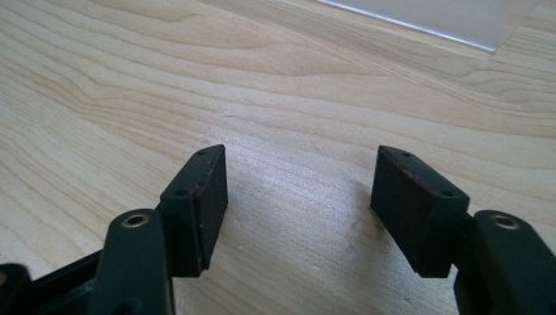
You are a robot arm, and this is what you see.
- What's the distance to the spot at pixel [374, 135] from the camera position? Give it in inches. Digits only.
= 4.8
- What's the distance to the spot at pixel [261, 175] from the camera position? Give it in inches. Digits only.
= 4.4
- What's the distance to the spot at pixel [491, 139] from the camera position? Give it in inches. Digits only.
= 4.8
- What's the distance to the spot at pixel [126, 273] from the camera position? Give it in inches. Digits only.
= 2.0
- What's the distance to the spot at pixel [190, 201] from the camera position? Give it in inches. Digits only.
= 2.6
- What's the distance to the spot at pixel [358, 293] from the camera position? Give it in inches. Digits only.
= 3.6
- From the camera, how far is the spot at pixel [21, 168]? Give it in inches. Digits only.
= 4.5
